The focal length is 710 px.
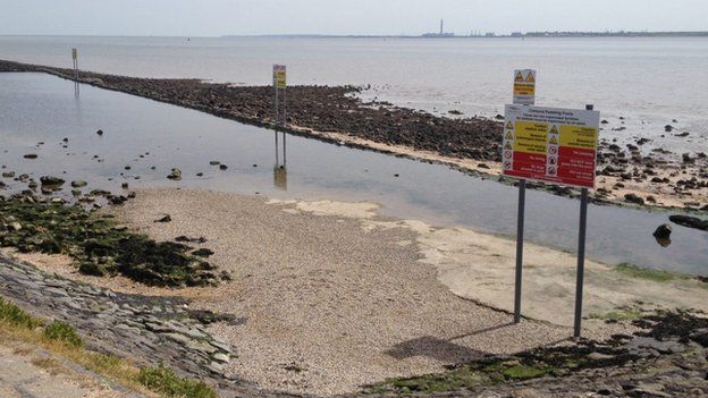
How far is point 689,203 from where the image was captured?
85.0ft

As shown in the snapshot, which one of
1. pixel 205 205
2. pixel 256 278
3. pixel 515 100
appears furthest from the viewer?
pixel 205 205

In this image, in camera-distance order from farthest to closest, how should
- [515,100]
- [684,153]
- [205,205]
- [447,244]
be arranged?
1. [684,153]
2. [205,205]
3. [447,244]
4. [515,100]

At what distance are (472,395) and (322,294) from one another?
5.91m

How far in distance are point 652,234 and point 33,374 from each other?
19.2m

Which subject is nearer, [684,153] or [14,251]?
[14,251]

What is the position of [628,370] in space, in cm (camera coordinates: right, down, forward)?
(425, 266, 1108)

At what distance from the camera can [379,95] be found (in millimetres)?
74125

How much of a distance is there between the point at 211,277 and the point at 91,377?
8.59m

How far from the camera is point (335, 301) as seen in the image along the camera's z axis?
15.0m

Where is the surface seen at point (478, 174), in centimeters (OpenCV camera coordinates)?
(542, -109, 3112)

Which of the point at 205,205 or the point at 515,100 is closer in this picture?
the point at 515,100

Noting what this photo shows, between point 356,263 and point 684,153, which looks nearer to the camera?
point 356,263

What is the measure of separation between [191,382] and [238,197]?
56.1 ft

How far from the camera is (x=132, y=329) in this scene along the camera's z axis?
1185 centimetres

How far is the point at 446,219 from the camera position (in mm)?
23188

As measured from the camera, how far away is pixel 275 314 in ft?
46.5

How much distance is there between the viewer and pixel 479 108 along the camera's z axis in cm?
6288

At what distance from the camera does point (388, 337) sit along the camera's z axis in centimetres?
1317

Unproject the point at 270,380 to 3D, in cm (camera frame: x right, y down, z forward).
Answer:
(-129, 281, 1104)

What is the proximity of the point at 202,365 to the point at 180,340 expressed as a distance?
1103 mm

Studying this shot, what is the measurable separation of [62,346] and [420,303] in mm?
8092

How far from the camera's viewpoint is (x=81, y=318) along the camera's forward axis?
11.6m
